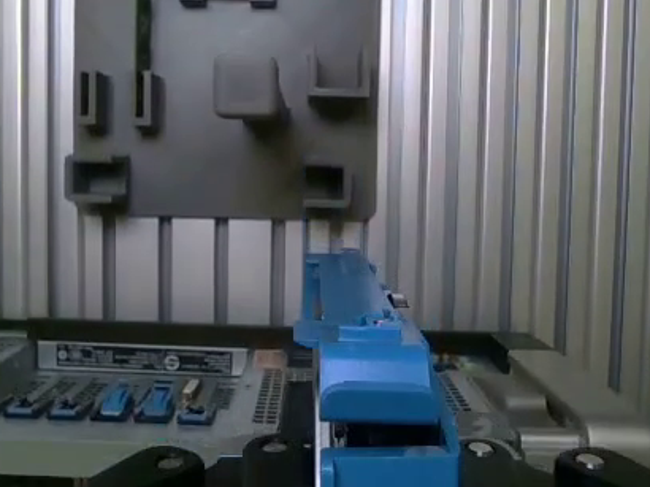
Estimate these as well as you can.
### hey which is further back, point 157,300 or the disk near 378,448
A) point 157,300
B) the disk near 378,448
A)

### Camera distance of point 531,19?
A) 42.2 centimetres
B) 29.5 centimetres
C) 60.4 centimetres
A)

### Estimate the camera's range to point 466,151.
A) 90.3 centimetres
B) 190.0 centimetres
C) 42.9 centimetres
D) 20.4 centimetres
C)

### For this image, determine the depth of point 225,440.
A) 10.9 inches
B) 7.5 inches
A)

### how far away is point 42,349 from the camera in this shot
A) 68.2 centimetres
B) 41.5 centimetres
B)

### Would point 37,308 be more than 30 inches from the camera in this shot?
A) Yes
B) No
B)

